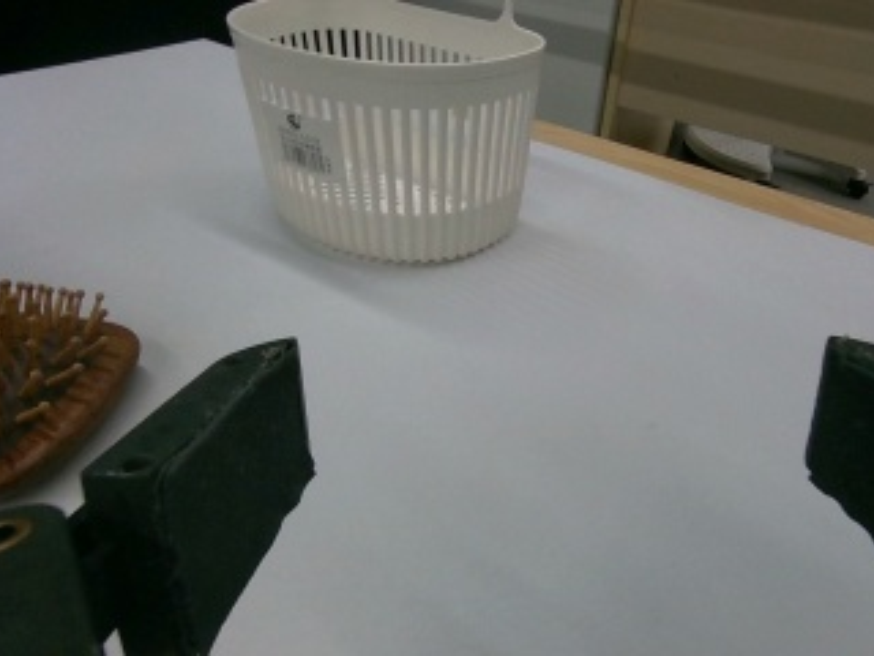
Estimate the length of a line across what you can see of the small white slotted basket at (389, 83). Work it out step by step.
Physical span ~ 13.1 cm
Edge pixels: (258, 131), (528, 131)
Span in the image = 528 - 258 = 270 px
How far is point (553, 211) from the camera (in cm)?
36.5
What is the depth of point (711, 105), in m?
1.37
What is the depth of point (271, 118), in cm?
27.7
